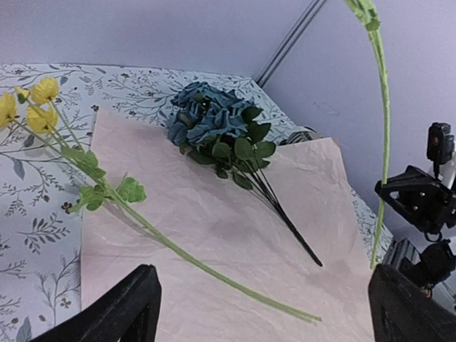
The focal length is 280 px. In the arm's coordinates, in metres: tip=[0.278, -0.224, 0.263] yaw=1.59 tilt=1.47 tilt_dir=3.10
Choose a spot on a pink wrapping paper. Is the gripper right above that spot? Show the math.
Pink wrapping paper: pixel (210, 216)
Where the gripper would land: below the picture
Gap right in the picture ~ 0.061 m
Gap up in the picture ~ 0.248 m
Picture right, in the arm's axes = (cos(yaw), sin(yaw)) = (cos(1.59), sin(1.59)) = (-0.019, 1.000)
Picture up, in the arm's axes = (-sin(yaw), cos(yaw)) = (-1.000, -0.019)
Move = gap right * picture right + gap up * picture up = 0.061 * (-0.019, 1.000) + 0.248 * (-1.000, -0.019) = (-0.249, 0.056) m
Target = tip + move = (0.278, -0.224) + (-0.249, 0.056) = (0.029, -0.168) m
Length of the move = sqrt((-0.249)**2 + 0.056**2) = 0.255 m
Lined up (within 0.02 m)? 0.255 >= 0.02, so no
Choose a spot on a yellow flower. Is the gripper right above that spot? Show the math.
Yellow flower: pixel (45, 91)
Where the gripper would land: below the picture
Gap right in the picture ~ -0.230 m
Gap up in the picture ~ 0.220 m
Picture right, in the arm's axes = (cos(yaw), sin(yaw)) = (cos(1.59), sin(1.59)) = (-0.019, 1.000)
Picture up, in the arm's axes = (-sin(yaw), cos(yaw)) = (-1.000, -0.019)
Move = gap right * picture right + gap up * picture up = -0.230 * (-0.019, 1.000) + 0.220 * (-1.000, -0.019) = (-0.216, -0.234) m
Target = tip + move = (0.278, -0.224) + (-0.216, -0.234) = (0.062, -0.458) m
Length of the move = sqrt((-0.216)**2 + (-0.234)**2) = 0.318 m
Lined up (within 0.02 m)? 0.318 >= 0.02, so no
